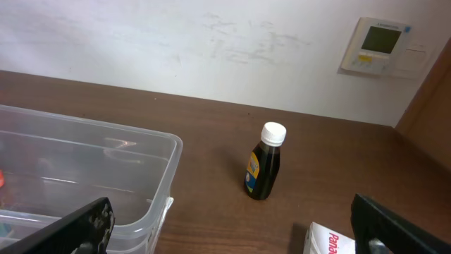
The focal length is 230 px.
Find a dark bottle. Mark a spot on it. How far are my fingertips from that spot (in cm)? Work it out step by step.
Where the fingertips would meet: pixel (222, 210), depth ≈ 9.5 cm
Dark bottle: pixel (263, 163), depth ≈ 30.9 cm
Forward = object depth - fingertip depth = 30.9 - 9.5 = 21.4 cm
Right of the fingertips ≈ 5.5 cm
Down from the fingertips ≈ 1.5 cm
Straight-line distance = √(forward² + right² + down²) = √(21.4² + 5.5² + 1.5²) = 22.1 cm
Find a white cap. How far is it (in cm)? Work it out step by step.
Position in the image: (275, 130)
Edges: (262, 130), (284, 137)
Span in pixels = √((284 - 262)² + (137 - 130)²) = 23 px
Physical span ≈ 3.0 cm
Depth = focal length × physical span / span in pixels = 230 × 3.0 / 23 = 30.0 cm
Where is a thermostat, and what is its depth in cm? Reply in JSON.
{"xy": [376, 46], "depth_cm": 58.7}
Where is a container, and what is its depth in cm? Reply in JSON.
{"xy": [75, 159], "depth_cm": 29.8}
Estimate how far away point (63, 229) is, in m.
0.07
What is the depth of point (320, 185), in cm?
39.2
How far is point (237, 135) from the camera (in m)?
0.50
